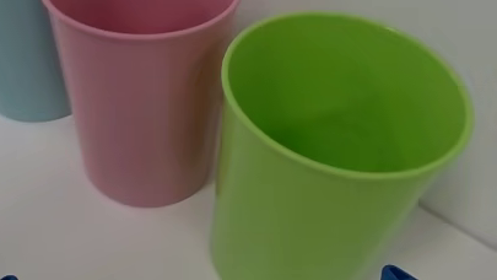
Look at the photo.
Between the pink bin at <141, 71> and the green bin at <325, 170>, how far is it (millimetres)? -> 174 mm
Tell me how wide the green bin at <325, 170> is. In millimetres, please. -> 142 mm
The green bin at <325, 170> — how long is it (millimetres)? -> 257 mm
